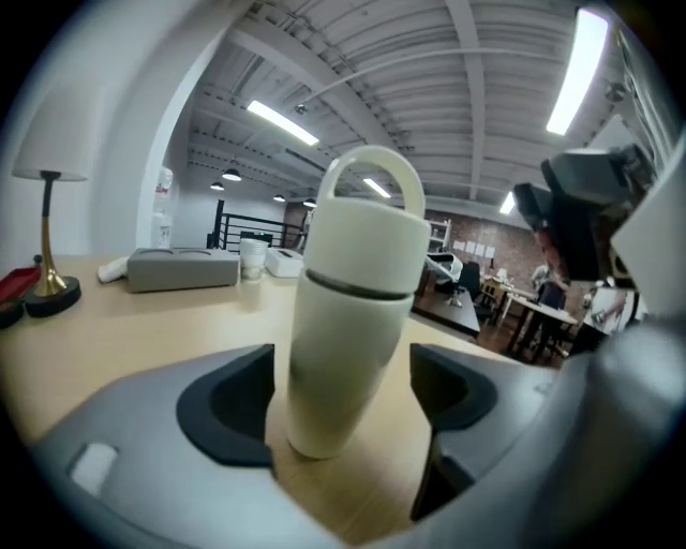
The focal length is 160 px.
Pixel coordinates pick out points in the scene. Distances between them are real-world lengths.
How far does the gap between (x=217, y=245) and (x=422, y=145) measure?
472.6cm

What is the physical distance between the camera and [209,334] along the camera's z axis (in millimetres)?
182

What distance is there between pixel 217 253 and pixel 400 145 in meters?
3.43

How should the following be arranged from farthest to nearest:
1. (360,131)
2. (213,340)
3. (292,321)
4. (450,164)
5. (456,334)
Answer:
(450,164)
(360,131)
(456,334)
(292,321)
(213,340)

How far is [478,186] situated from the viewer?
8.246 ft

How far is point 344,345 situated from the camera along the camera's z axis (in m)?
0.07

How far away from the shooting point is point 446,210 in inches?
149.60

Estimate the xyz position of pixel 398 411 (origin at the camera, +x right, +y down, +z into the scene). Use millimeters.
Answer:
(59, 159, 138)

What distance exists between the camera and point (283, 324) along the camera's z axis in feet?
0.86

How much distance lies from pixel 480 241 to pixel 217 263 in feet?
16.42

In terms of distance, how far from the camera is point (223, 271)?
0.32m

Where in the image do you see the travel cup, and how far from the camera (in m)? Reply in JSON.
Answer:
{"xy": [349, 323], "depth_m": 0.059}

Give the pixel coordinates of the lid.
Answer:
[364, 231]

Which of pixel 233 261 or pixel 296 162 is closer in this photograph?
pixel 233 261

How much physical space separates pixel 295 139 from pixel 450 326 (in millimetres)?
4010

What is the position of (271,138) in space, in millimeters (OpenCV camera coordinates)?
(-1592, -2823, 2816)

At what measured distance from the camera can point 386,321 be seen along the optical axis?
2.73 inches

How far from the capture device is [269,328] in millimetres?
240

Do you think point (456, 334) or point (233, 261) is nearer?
point (233, 261)
